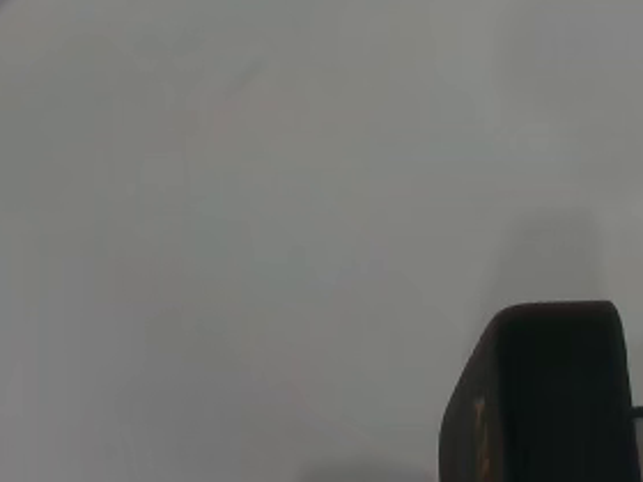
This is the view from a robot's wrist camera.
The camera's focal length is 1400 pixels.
(1) Checking: how far is the spot at (311, 86) from my camera right now?
Solution: 34.3cm
(2) Checking: how far is the spot at (579, 193) from my camera right now?
Solution: 32.1cm
(3) Checking: how far is the spot at (53, 76) from my camera right now?
Solution: 35.3cm
